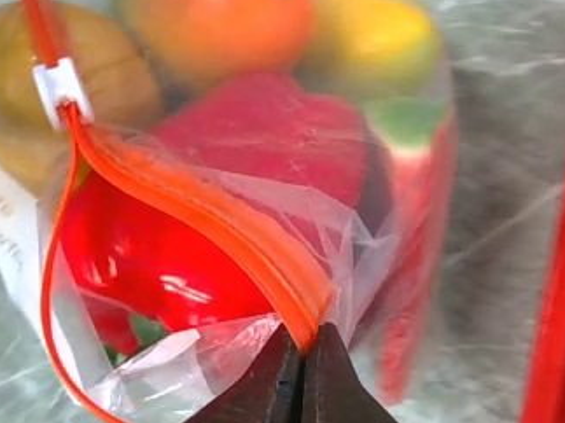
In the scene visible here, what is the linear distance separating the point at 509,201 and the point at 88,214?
241 millimetres

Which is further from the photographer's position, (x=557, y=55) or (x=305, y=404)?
(x=557, y=55)

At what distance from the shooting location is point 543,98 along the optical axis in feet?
1.10

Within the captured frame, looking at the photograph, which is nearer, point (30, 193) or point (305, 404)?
point (305, 404)

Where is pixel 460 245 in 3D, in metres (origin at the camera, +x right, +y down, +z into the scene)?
(0.093, 0.018, 0.353)

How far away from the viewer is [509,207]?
1.129 feet

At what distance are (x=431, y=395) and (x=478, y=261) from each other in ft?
0.26

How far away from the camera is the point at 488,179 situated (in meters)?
0.35

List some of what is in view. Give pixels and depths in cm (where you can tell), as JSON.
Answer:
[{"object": "orange-red zipper", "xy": [198, 210], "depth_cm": 13.9}, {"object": "yellow fruit", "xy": [362, 32]}, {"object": "white slider", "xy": [60, 93], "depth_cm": 15.9}]

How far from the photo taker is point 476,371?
35.7 centimetres

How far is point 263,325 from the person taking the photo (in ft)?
0.49

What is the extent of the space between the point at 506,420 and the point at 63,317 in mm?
269

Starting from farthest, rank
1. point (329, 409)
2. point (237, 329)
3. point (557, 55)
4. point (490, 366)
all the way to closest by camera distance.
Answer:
point (490, 366)
point (557, 55)
point (237, 329)
point (329, 409)

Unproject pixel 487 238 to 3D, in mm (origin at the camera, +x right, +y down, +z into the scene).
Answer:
(106, 14, 349)

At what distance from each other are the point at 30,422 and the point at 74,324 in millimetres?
312

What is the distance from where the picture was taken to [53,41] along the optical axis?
17.0 centimetres

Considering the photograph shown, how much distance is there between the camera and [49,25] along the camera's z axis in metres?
0.17

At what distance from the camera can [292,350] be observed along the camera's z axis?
0.403 ft
